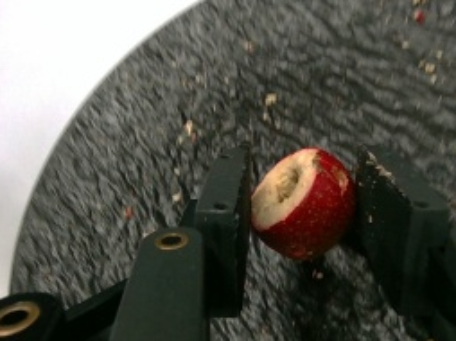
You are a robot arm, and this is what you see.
Prompt: How wide is the small red fruit at (306, 205), for grasping purposes? Answer in a sentence.
Response: I'd estimate 0.027 metres.

Prompt: Checking: how far is the small red fruit at (306, 205) from my camera right now? Tell me briefly.
Response: Roughly 0.088 metres.

